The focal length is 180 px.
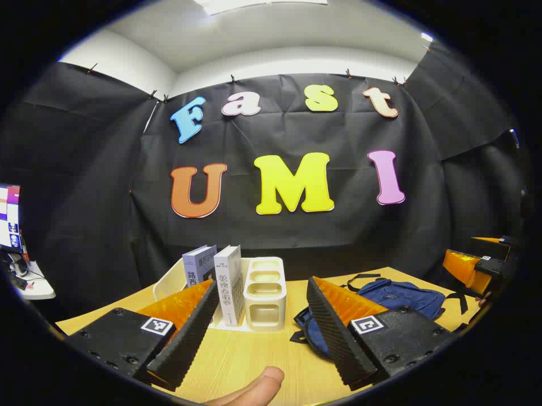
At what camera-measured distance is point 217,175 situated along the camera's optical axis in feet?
2.589

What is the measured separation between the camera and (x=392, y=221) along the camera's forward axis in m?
0.696

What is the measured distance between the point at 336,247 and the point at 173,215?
768mm

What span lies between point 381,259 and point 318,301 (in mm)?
794

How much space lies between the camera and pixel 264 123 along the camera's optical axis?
80.9cm

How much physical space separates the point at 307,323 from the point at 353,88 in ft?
4.132

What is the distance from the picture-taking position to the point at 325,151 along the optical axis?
0.761 meters

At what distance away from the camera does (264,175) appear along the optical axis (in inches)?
30.08

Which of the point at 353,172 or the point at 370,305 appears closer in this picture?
the point at 370,305

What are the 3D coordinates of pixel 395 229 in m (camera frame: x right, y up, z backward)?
(0.592, -0.142, -0.693)

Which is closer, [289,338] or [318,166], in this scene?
[289,338]

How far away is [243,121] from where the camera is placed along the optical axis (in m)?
0.823

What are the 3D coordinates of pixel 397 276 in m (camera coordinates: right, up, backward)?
(0.512, -0.334, -0.531)

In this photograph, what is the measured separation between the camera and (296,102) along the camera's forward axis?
807 mm

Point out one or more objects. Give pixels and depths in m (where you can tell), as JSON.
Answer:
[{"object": "lit screen", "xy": [6, 216]}, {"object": "tabletop", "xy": [245, 361]}, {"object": "bookshelf", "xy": [265, 293], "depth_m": 0.386}]

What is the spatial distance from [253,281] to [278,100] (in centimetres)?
96.4

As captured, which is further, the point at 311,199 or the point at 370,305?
the point at 311,199

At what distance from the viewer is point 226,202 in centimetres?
76.6
